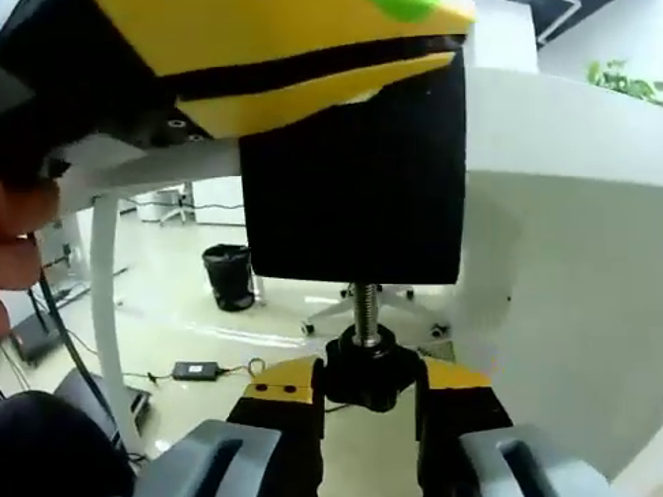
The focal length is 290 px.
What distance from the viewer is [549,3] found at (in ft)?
5.449

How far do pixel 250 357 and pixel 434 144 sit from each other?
1132mm

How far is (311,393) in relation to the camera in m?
0.085

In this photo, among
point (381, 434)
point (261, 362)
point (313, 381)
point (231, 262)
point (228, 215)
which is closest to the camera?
point (313, 381)

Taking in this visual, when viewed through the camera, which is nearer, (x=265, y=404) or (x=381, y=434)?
(x=265, y=404)

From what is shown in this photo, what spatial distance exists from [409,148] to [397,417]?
0.851 metres

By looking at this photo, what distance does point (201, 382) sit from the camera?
0.874 metres

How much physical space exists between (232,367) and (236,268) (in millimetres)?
507

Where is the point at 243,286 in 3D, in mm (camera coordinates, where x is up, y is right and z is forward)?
(-191, -441, 1388)

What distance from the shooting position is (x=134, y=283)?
166.6cm

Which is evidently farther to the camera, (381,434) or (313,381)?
(381,434)

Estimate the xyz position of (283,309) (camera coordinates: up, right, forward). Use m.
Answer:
(-0.303, -0.245, 1.406)

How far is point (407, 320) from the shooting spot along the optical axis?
121.2 centimetres

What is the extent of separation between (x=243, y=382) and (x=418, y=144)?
3.360 feet

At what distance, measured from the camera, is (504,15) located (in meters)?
1.858

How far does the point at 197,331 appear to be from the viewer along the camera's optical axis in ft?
3.941

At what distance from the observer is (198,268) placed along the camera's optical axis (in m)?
1.906

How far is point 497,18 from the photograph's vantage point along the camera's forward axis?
189.1 centimetres

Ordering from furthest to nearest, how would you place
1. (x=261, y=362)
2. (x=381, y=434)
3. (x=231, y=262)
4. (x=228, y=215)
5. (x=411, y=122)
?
1. (x=228, y=215)
2. (x=231, y=262)
3. (x=261, y=362)
4. (x=381, y=434)
5. (x=411, y=122)

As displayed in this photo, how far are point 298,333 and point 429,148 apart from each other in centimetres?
120.5

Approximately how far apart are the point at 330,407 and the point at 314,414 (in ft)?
2.733

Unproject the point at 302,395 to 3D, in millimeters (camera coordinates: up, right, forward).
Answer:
(-46, -11, 83)

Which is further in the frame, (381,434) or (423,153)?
(381,434)
